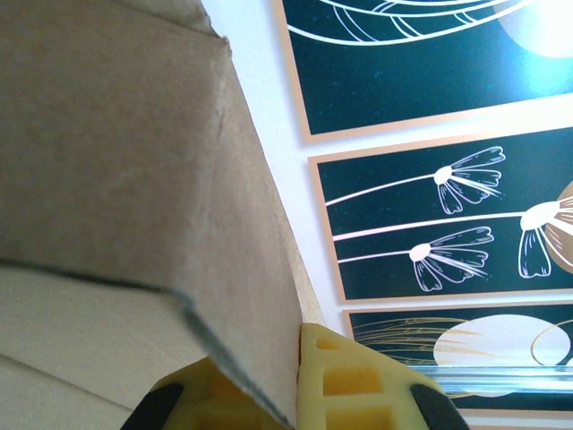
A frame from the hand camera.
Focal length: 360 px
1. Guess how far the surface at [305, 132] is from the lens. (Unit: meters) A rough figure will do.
0.46 meters
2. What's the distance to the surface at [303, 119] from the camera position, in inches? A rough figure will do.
18 inches
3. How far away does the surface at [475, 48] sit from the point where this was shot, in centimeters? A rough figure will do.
37 centimeters
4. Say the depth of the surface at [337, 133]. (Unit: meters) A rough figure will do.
0.46 meters
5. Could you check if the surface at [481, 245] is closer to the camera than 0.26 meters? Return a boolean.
False
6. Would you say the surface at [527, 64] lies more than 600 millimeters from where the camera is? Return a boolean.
False
